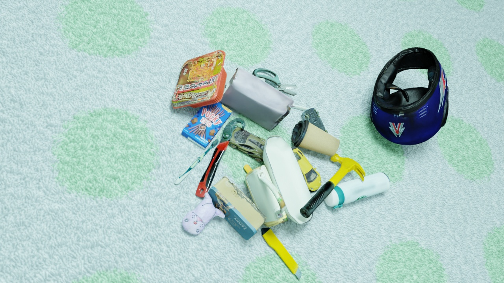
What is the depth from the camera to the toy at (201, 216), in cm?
95.8
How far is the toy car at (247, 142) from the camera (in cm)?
110.4
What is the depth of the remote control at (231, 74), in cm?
118.8
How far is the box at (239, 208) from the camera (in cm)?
97.6
